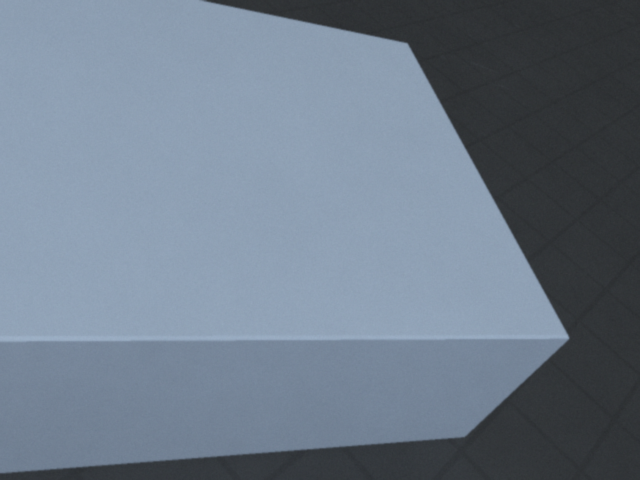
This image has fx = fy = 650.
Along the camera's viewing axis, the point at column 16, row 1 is 222mm out.
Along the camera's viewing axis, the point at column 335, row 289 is 183mm out.
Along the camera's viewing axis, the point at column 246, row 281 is 173mm out.
